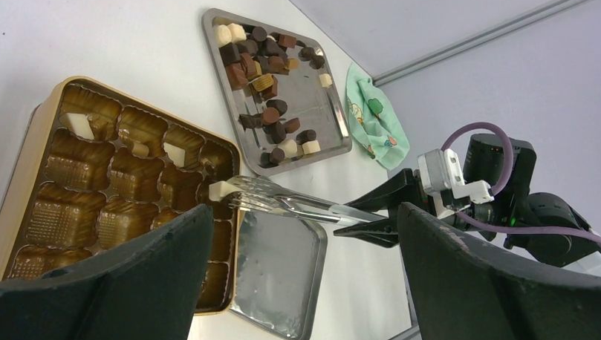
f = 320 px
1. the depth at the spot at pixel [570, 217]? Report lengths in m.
~0.349 m
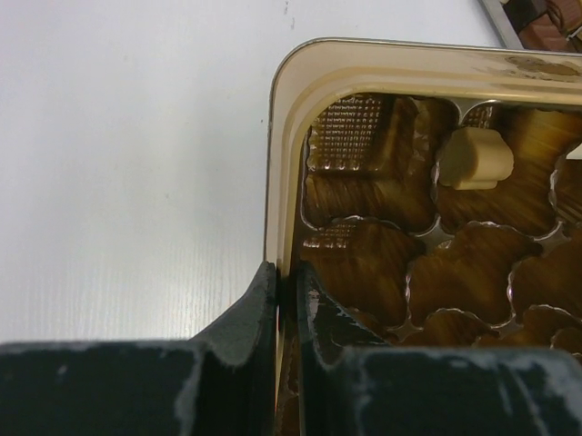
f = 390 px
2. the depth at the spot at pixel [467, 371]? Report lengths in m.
~0.032 m
